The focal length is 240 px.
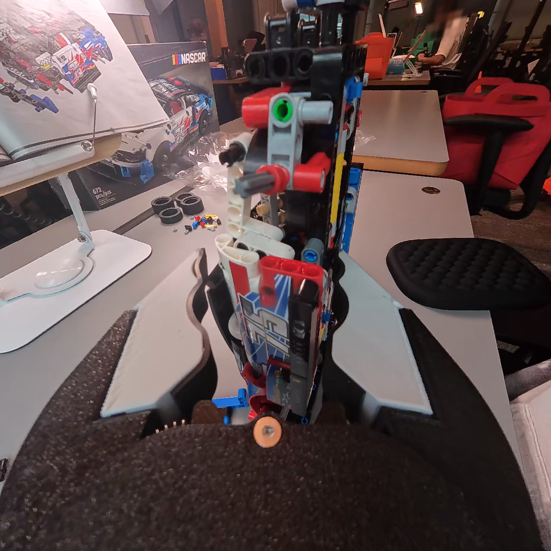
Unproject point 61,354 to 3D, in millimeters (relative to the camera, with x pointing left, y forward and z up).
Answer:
(243, 278, -90)

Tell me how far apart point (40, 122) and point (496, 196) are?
133.2 centimetres

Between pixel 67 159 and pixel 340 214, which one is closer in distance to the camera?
pixel 340 214

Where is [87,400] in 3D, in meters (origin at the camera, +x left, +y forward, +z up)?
(0.047, 0.061, -0.031)

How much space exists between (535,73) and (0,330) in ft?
20.033

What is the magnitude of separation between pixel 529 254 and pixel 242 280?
2.032 meters

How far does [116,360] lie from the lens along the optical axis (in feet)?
0.232

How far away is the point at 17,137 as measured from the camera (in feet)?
0.826

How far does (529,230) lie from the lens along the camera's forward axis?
1613 mm

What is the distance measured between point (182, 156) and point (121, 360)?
0.683 m

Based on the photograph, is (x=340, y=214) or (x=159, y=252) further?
(x=159, y=252)

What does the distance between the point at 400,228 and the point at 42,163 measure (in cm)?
50.3

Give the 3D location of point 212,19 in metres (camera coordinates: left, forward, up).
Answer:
(0.813, 3.149, 3.300)

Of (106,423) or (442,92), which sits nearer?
(106,423)

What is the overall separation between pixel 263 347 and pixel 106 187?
0.590 metres

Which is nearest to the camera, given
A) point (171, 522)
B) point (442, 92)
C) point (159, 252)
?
point (171, 522)

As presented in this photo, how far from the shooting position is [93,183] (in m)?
0.507

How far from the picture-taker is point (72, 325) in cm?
30.6

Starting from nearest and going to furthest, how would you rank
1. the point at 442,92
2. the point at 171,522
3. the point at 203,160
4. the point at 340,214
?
the point at 171,522, the point at 340,214, the point at 203,160, the point at 442,92

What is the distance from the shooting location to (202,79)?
1.950 ft

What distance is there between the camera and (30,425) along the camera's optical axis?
224 mm

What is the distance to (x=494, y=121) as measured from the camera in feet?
2.492

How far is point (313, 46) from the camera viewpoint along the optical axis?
6.7cm
